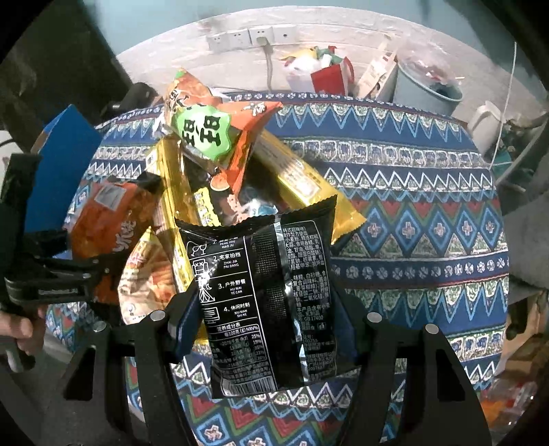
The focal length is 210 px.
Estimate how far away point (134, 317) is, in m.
0.114
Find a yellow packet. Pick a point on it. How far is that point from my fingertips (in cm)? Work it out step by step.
Where the fingertips would meet: pixel (267, 280), depth ≈ 12.9 cm
Yellow packet: pixel (304, 186), depth ≈ 17.4 cm
Forward = object depth - fingertip depth = 17.4 - 12.9 = 4.5 cm
Right of the fingertips ≈ 3.1 cm
Down from the fingertips ≈ -6.6 cm
Distance = sqrt(forward^2 + right^2 + down^2) = sqrt(4.5^2 + 3.1^2 + (-6.6)^2) = 8.6 cm
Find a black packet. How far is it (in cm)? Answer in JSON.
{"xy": [261, 271], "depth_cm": 9.5}
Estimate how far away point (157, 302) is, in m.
0.130
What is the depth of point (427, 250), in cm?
15.5
